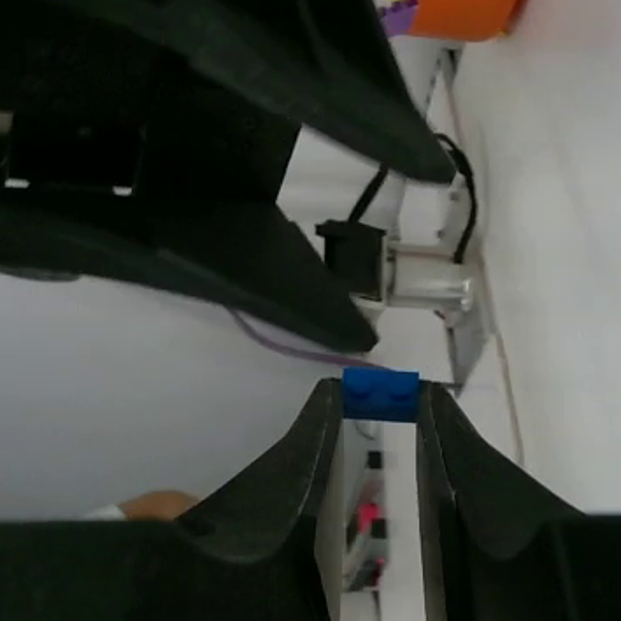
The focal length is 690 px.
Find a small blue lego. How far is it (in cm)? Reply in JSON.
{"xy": [374, 395], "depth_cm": 13.5}
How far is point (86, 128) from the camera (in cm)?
20.5
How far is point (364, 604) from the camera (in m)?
1.122
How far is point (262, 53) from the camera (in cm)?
16.3
